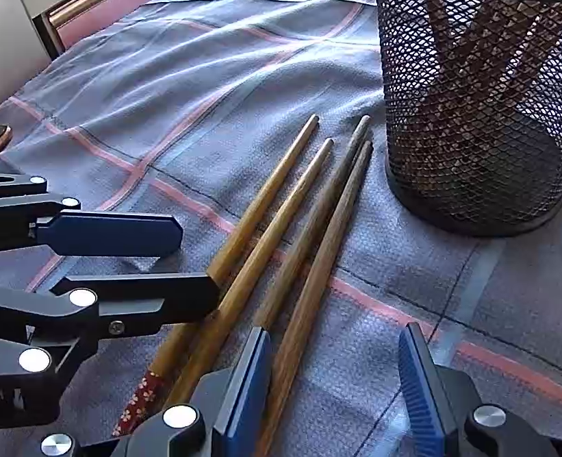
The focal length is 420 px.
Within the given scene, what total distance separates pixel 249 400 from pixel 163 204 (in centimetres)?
12.7

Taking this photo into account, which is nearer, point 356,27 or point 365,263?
point 365,263

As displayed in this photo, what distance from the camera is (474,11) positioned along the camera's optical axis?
8.7 centimetres

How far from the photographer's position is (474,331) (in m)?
0.120

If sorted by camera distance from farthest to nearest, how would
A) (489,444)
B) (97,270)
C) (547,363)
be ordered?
(97,270)
(547,363)
(489,444)

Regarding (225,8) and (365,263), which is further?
(225,8)

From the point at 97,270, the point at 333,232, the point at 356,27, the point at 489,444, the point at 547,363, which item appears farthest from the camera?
the point at 356,27

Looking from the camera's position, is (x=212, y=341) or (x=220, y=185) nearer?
(x=212, y=341)

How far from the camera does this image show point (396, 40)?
4.61 inches

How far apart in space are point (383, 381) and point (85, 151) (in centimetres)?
22.5

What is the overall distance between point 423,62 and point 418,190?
54mm

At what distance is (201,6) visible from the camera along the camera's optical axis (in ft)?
1.231

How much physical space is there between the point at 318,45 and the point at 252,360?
0.741 feet

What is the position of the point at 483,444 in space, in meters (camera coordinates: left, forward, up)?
(-0.039, 0.067, -0.043)

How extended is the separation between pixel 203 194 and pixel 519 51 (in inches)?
5.68

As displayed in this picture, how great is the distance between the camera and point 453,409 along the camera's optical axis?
0.260 feet

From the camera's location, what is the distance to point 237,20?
325 millimetres

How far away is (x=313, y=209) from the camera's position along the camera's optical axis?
0.170 metres

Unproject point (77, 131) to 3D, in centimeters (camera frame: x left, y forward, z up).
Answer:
(14.2, 26.1, 6.6)

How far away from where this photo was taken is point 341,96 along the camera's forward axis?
0.219 meters

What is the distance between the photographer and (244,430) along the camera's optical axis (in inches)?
3.18

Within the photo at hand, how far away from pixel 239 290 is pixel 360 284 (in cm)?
4.3

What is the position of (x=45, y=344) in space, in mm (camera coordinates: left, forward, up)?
(62, 93, -29)
